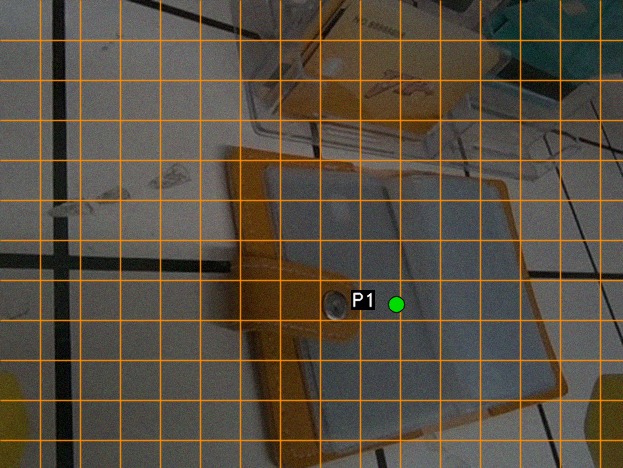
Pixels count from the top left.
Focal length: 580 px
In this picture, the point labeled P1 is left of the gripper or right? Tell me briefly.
Right for the point labeled P1.
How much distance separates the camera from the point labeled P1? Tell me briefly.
Somewhere near 0.206 meters.
